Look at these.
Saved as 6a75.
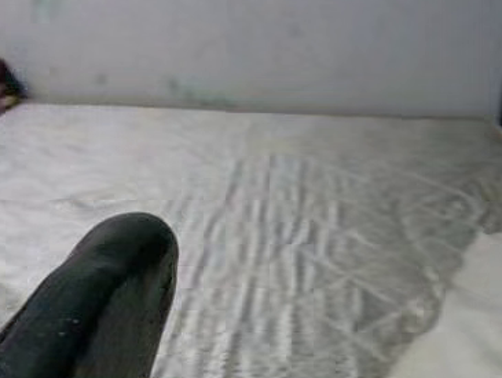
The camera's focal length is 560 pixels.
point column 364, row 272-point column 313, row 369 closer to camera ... Point column 313, row 369
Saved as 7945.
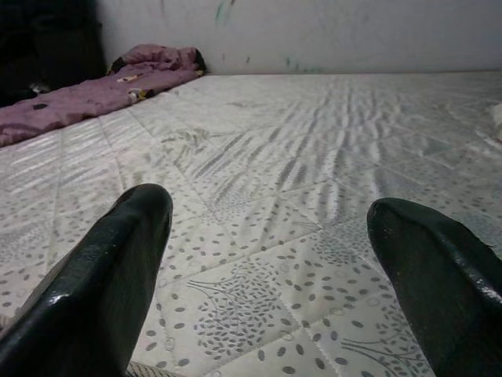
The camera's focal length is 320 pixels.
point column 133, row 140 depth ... 28.8 in
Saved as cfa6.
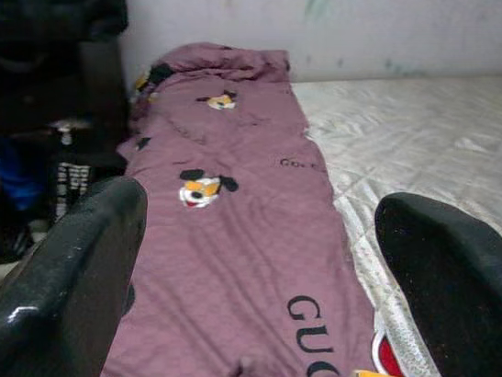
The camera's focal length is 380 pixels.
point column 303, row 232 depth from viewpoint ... 25.2 in
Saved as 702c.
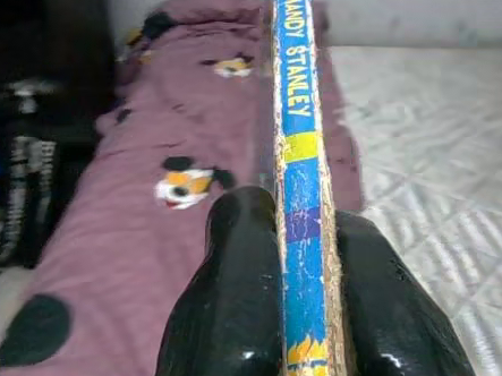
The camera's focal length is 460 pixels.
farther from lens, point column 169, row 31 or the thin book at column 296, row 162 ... Point column 169, row 31
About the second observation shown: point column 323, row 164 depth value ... 21.6 in
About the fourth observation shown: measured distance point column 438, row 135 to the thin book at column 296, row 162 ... 34.7 in
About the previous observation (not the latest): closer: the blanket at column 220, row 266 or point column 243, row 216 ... The blanket at column 220, row 266
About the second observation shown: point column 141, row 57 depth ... 60.7 in
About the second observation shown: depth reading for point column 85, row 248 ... 2.5 in
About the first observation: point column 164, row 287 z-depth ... 3.9 in
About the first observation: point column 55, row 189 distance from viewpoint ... 42.3 in
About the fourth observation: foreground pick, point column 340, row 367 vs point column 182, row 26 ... Point column 340, row 367
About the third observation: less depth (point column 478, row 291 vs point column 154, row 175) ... Point column 478, row 291
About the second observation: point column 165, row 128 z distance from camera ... 31.4 in
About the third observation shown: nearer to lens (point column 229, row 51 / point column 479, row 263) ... Point column 479, row 263
